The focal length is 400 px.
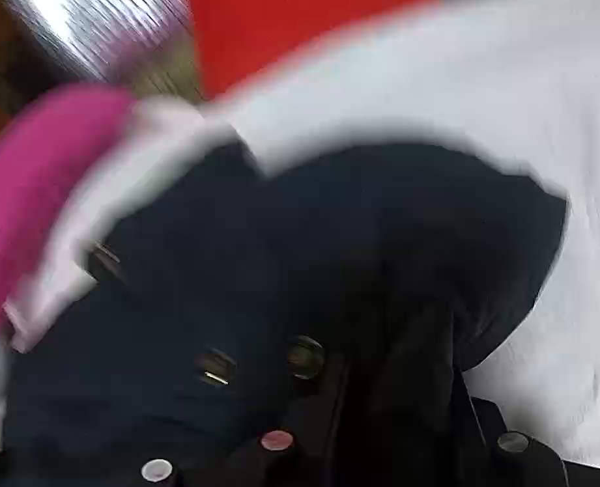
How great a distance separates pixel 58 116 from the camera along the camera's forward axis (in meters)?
0.427

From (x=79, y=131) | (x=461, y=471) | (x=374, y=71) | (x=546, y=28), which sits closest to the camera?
(x=461, y=471)

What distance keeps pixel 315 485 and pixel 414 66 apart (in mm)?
341

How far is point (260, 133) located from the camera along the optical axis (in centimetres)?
39.1

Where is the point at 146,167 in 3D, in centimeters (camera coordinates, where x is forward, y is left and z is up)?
(47.8, 19.8, 9.5)

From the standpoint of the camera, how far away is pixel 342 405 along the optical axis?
93 mm

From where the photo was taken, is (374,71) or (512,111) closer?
(512,111)

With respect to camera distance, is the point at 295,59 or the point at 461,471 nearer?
the point at 461,471

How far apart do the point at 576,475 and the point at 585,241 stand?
0.377ft

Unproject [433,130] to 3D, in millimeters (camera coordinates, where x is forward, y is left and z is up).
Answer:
(244, -84, 75)

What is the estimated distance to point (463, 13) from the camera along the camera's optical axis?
0.366 metres

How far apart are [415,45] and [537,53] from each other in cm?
13.6

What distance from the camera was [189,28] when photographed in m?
0.747

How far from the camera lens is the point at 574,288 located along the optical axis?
0.131 meters

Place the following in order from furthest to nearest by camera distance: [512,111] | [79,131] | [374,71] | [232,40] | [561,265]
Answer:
[232,40] → [79,131] → [374,71] → [512,111] → [561,265]

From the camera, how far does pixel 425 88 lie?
0.937ft

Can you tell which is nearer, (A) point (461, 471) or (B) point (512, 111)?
(A) point (461, 471)

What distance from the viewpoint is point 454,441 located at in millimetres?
78

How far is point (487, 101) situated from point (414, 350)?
0.203 meters

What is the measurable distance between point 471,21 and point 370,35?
0.435 feet

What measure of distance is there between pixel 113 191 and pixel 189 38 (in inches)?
18.43

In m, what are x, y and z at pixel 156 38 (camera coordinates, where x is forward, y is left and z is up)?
(0.762, 0.335, 0.439)

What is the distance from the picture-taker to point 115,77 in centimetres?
82.5
